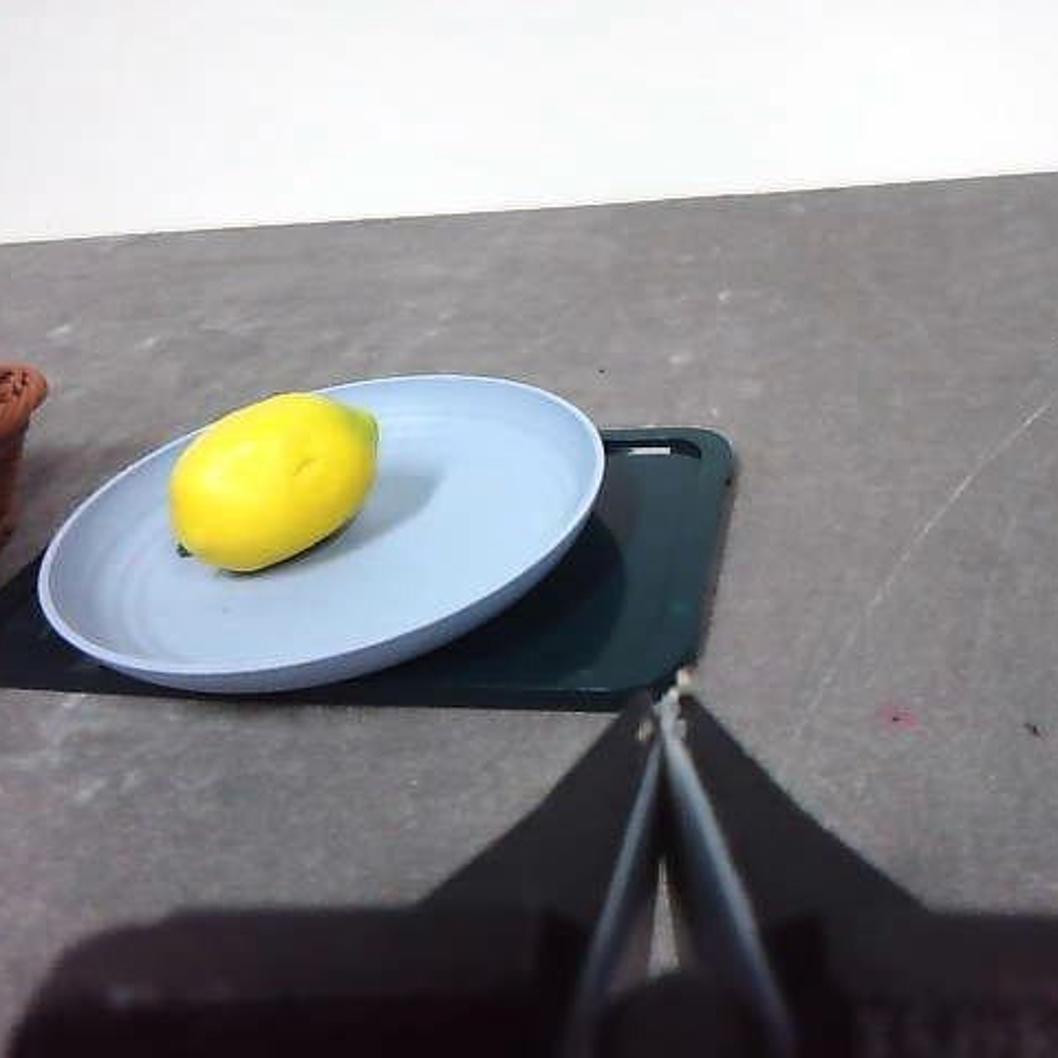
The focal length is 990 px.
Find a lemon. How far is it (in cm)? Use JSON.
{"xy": [281, 472], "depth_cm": 34.2}
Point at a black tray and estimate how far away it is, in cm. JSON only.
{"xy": [609, 627], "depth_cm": 32.8}
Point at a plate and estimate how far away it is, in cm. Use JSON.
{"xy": [492, 463], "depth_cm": 41.2}
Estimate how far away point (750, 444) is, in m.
0.428
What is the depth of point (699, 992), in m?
0.098
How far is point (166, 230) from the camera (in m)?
0.800
